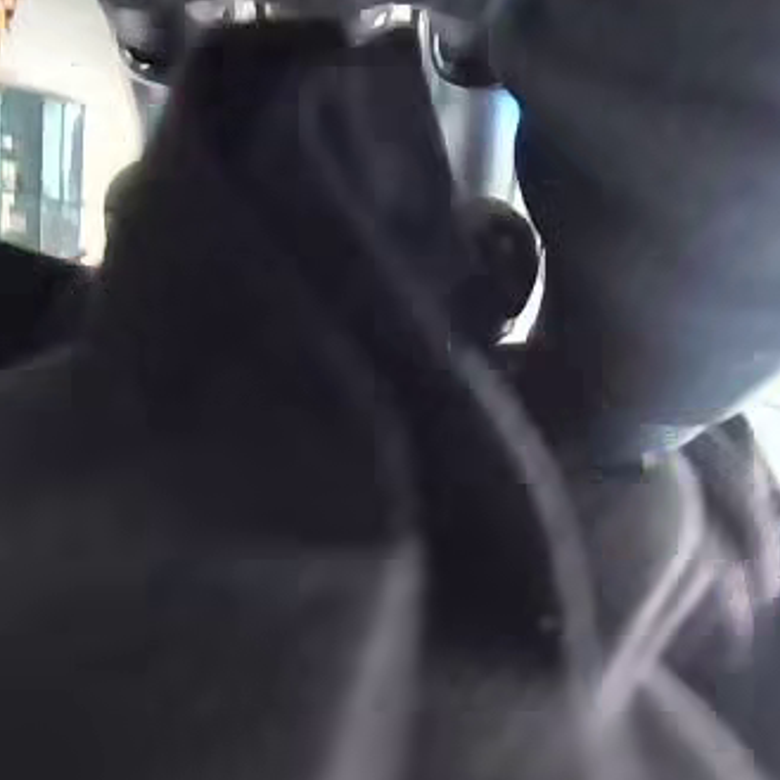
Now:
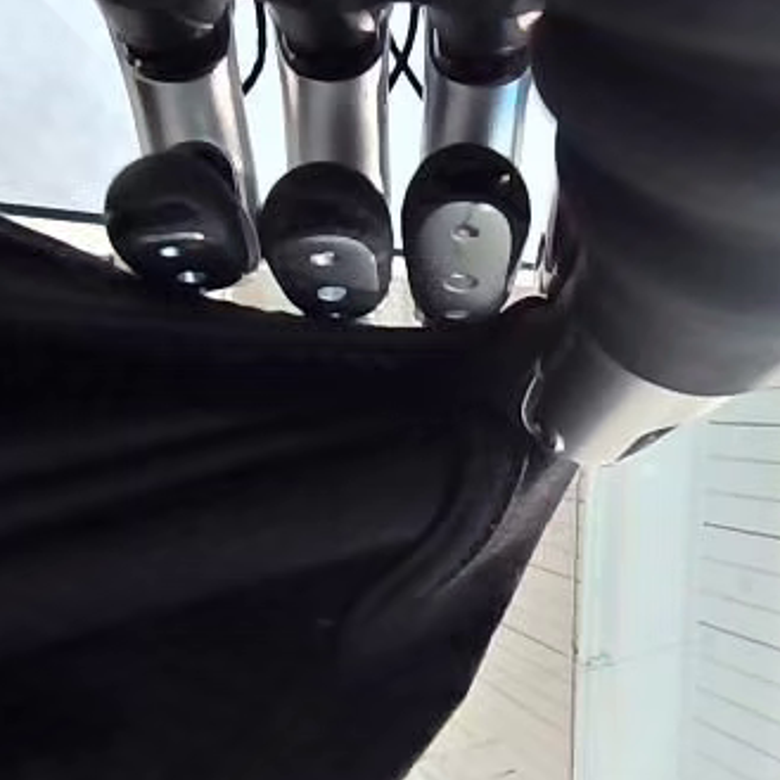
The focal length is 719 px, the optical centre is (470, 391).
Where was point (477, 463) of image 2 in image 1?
moved
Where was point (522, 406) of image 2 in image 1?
moved
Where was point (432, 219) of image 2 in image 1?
moved
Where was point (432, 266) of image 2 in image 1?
moved
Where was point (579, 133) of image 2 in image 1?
on the gripper
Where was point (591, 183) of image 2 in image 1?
on the gripper
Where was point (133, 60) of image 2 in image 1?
on the gripper
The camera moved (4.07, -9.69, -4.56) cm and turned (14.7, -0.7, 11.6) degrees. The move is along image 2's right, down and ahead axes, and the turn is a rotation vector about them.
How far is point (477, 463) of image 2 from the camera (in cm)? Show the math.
Match in image 1: it moved, so can't triangulate
Depth ≈ 10.1 cm
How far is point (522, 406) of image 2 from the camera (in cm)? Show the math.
Match in image 1: it moved, so can't triangulate
Depth ≈ 10.2 cm
